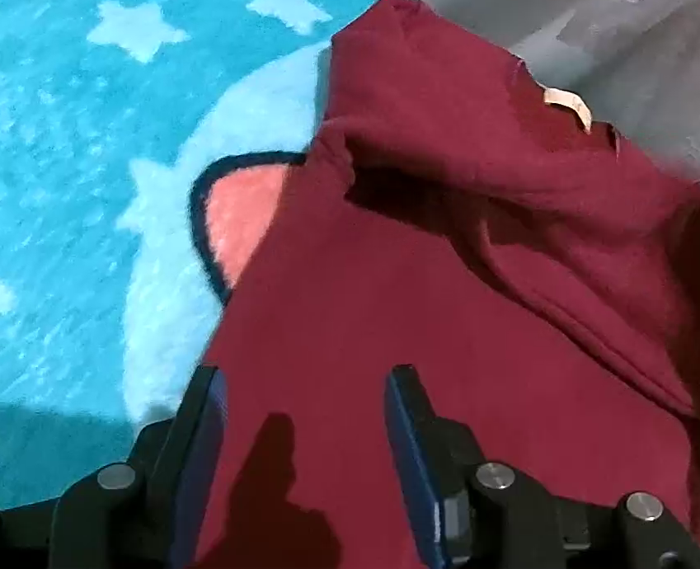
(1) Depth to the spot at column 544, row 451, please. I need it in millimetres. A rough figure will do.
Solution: 229 mm
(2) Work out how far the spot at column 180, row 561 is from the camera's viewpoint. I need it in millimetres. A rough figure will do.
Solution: 69 mm
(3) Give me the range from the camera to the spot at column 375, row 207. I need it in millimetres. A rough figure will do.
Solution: 248 mm
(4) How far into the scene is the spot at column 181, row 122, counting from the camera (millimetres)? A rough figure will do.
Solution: 228 mm
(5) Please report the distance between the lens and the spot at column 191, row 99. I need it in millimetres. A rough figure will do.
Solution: 235 mm
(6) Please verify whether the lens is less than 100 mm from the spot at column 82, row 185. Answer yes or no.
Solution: No
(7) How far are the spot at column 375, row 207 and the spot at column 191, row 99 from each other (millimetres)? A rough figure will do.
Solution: 108 mm
